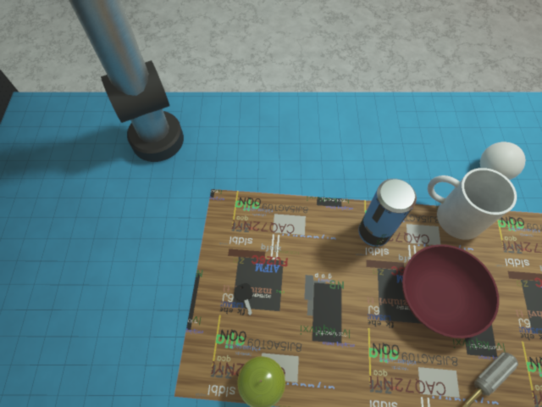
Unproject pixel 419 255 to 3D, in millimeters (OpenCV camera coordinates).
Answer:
(226, 79, 583)

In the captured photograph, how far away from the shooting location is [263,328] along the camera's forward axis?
1.855 ft

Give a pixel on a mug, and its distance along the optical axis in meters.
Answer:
(482, 193), 0.623 meters

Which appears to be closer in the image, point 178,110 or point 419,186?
point 419,186

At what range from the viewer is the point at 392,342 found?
1.825ft

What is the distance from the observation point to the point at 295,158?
702 mm

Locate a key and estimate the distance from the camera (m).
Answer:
(244, 294), 0.585 m

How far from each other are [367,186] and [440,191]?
0.128m

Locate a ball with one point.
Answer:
(504, 159)

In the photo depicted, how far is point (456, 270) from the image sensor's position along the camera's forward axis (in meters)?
0.593

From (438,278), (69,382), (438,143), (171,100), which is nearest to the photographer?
(69,382)

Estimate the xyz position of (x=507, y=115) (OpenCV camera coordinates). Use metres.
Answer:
(0.460, -0.170, 0.745)

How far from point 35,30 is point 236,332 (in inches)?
92.03

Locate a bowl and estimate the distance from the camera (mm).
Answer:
(450, 291), 586 mm

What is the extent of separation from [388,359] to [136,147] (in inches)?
20.85

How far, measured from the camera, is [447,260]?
0.594 m

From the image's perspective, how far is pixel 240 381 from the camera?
0.491m

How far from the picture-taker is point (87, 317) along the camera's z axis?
57.4 cm

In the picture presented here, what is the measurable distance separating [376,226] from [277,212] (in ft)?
0.561

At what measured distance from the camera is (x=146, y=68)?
578 mm

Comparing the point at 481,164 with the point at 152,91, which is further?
the point at 481,164
